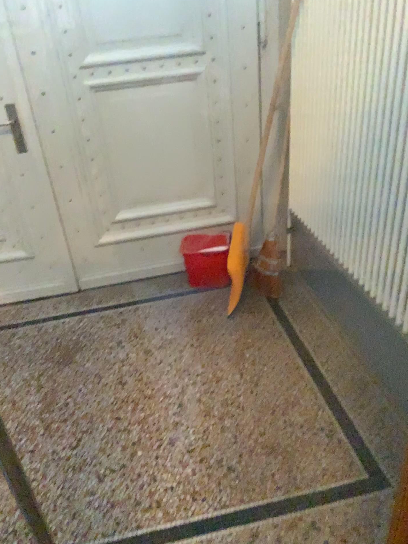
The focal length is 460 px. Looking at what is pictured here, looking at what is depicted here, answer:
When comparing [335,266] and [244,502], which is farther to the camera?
[335,266]

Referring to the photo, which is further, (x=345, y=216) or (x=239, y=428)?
(x=345, y=216)

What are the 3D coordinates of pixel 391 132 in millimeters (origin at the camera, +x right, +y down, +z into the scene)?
(599, -446, 1473)

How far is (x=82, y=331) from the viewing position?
8.23 ft

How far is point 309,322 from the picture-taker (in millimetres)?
2387

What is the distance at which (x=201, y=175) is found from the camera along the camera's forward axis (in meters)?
1.09

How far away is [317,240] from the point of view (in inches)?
94.2

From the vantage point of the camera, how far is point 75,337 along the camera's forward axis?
8.08ft

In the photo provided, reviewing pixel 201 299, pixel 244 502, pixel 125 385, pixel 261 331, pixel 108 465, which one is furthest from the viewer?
pixel 261 331

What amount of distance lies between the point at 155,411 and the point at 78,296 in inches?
37.0

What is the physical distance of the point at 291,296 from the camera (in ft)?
8.68

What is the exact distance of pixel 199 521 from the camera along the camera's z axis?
5.03ft

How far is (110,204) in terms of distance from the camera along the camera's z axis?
1.07 meters

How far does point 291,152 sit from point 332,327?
3.08 feet

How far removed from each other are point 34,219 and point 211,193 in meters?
0.45

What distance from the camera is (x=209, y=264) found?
1.20 m

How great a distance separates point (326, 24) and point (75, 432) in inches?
75.8

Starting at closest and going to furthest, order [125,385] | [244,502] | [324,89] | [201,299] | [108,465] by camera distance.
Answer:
[201,299] < [244,502] < [108,465] < [324,89] < [125,385]

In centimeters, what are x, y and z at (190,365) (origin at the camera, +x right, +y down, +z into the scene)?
(-6, 42, 208)

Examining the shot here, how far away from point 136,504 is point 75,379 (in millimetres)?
758

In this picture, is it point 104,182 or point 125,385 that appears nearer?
point 104,182

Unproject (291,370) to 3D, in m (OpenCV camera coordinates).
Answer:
(0.40, 0.44, 2.09)

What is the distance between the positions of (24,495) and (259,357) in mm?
1520
